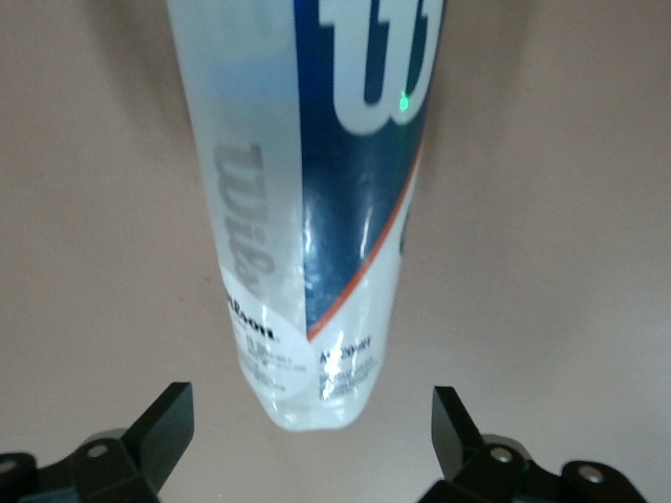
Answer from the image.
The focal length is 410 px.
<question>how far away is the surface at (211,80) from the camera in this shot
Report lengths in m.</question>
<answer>~0.098 metres</answer>
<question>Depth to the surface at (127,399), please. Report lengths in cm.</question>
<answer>~30.0 centimetres</answer>
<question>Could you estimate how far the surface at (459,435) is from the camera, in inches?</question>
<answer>~4.6 inches</answer>
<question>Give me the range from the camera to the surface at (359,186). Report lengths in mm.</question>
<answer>~110 millimetres</answer>
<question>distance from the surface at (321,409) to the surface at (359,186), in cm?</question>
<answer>~11.5 centimetres</answer>
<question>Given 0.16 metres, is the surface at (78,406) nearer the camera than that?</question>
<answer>no</answer>
